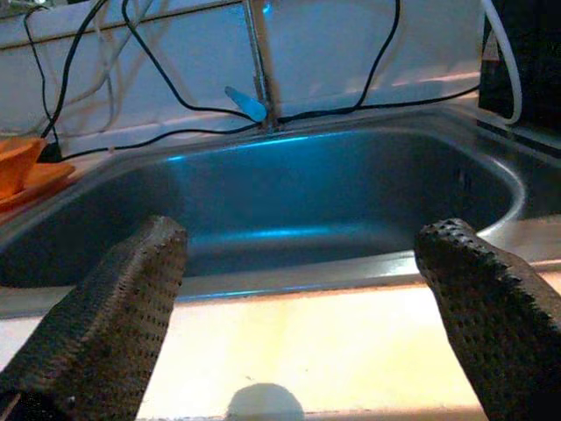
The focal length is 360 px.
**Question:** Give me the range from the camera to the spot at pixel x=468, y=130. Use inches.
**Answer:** 16.1 inches

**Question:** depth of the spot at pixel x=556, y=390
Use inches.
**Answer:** 2.2 inches

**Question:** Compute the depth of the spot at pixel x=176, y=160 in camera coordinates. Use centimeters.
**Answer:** 55.3 centimeters

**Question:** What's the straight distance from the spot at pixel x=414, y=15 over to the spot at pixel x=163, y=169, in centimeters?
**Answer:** 45.2 centimeters

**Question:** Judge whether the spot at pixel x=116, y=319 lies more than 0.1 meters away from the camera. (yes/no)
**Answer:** No

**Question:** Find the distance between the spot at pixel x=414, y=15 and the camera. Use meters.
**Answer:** 0.530 meters

